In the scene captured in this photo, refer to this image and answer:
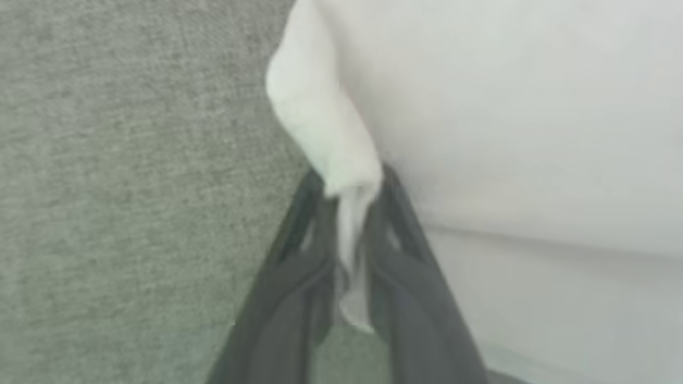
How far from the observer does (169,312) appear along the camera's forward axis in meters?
0.107

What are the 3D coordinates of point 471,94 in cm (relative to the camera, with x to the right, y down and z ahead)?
(2.3, -1.8, 9.4)

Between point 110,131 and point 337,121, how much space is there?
0.045 m

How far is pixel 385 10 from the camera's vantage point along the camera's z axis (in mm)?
95

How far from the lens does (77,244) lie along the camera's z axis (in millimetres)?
109

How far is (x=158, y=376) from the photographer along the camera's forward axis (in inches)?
4.30

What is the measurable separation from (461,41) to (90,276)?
8.5cm

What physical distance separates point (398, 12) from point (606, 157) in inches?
1.81

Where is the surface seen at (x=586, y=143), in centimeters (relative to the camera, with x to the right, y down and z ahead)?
(4.4, -0.9, 9.3)

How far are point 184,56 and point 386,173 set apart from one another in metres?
0.044

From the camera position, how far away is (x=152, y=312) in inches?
4.24

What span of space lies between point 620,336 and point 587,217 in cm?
2.4

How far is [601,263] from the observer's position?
97 millimetres

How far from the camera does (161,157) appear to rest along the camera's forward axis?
10.4cm

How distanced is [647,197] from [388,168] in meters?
0.047

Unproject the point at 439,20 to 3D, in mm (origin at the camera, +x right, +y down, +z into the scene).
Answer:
(18, -31, 94)

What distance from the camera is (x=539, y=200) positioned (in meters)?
0.096

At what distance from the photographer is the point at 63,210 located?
0.355 ft
